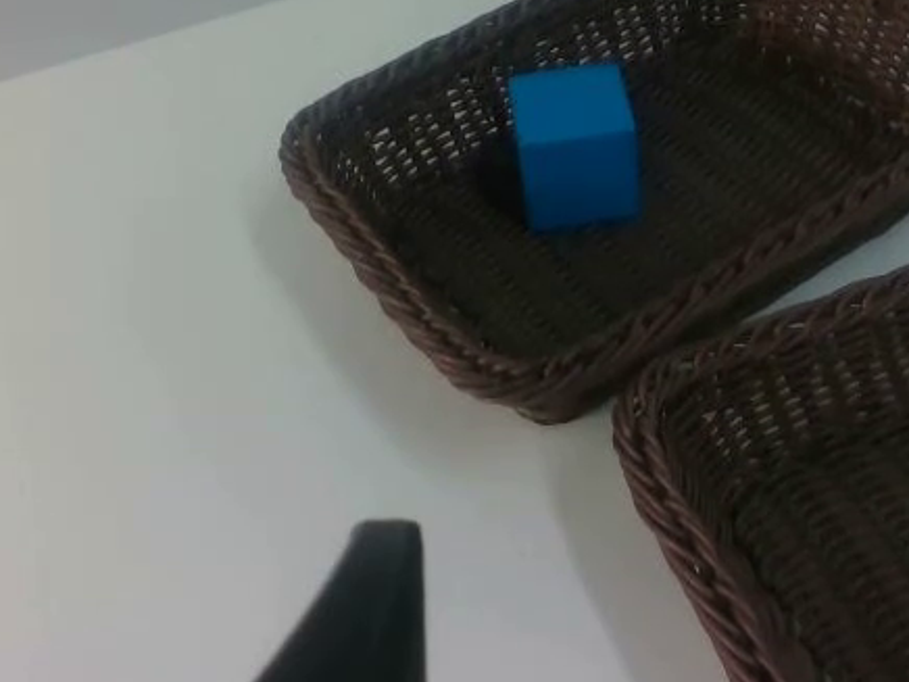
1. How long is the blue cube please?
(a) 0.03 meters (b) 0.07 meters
b
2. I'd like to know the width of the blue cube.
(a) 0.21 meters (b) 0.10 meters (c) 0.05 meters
c
